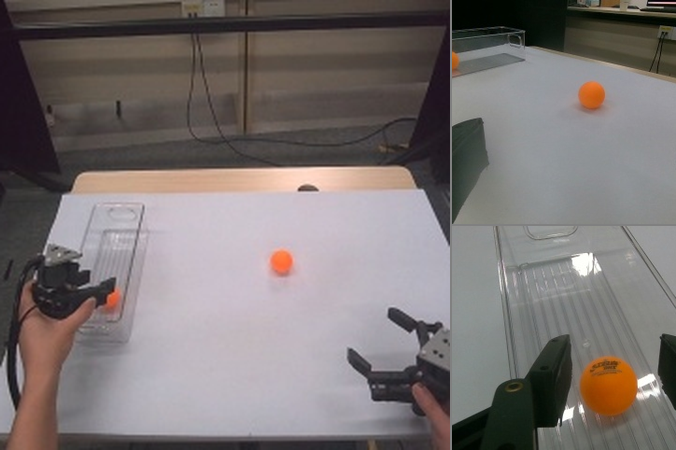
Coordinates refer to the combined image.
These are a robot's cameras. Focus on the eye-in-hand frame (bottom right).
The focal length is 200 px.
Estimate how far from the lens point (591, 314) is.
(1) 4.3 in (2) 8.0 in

2

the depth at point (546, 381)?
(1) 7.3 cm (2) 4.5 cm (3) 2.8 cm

1

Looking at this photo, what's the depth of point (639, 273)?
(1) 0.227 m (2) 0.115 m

1

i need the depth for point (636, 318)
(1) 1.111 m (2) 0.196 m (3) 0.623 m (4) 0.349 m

2

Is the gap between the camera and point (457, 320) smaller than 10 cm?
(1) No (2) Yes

1

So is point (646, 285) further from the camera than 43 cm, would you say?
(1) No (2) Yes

1

